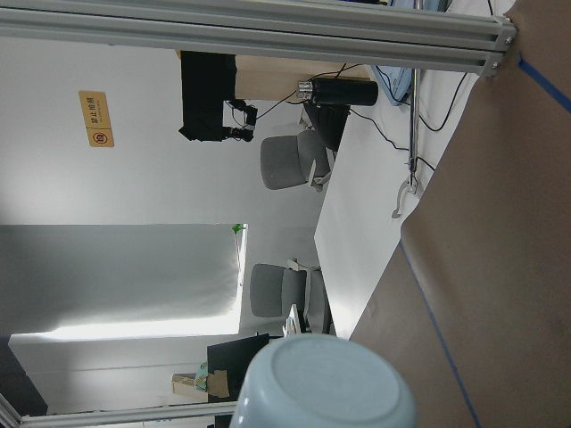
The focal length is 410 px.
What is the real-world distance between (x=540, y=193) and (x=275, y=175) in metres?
2.06

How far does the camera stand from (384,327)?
883 mm

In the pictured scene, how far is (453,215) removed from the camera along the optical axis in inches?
25.09

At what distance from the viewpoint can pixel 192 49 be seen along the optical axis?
460 mm

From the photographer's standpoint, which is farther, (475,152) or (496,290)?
(475,152)

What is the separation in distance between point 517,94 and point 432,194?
0.736 ft

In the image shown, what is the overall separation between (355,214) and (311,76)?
44.8 cm

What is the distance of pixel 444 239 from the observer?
2.164 feet

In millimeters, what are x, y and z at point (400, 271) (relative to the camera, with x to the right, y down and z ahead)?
(224, 116, 812)

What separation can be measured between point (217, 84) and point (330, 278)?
2.744 feet

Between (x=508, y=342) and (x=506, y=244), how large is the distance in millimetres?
124

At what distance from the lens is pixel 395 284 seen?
2.724 ft

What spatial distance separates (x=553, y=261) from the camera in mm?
453

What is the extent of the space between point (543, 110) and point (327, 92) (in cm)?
73.6

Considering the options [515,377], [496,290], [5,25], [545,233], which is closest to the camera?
[5,25]

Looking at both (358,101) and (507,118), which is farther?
(358,101)

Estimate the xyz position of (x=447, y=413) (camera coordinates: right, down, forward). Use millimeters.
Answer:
(255, 319, 653)

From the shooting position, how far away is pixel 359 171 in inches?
51.30

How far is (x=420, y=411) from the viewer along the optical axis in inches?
29.05

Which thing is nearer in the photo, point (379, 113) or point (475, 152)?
point (475, 152)

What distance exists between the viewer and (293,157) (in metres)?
2.60

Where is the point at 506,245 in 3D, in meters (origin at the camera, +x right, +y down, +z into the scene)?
(0.280, 0.042, 0.525)

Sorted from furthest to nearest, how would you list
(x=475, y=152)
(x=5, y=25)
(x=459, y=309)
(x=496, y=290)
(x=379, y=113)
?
(x=379, y=113)
(x=459, y=309)
(x=475, y=152)
(x=496, y=290)
(x=5, y=25)
